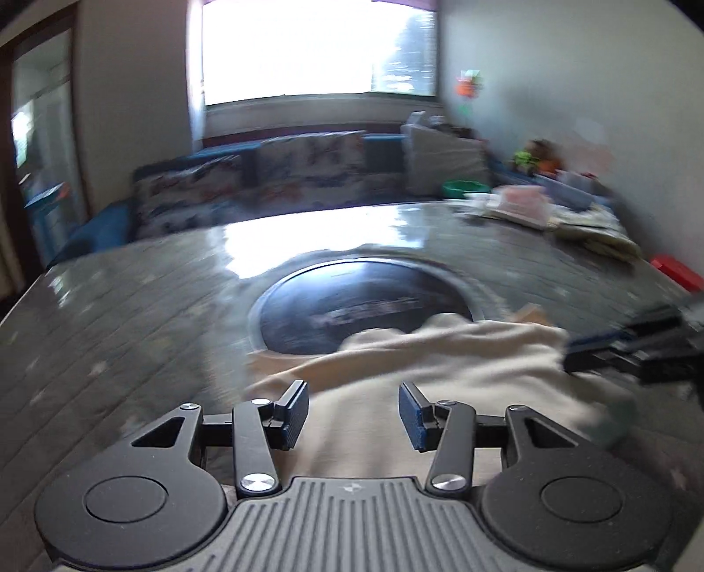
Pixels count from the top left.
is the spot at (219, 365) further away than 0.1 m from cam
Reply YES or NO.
YES
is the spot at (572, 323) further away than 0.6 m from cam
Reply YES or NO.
NO
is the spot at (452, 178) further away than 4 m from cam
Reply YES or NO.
NO
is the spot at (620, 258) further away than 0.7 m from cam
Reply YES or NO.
NO
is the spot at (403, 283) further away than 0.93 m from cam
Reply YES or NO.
NO
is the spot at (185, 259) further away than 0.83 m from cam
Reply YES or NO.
NO
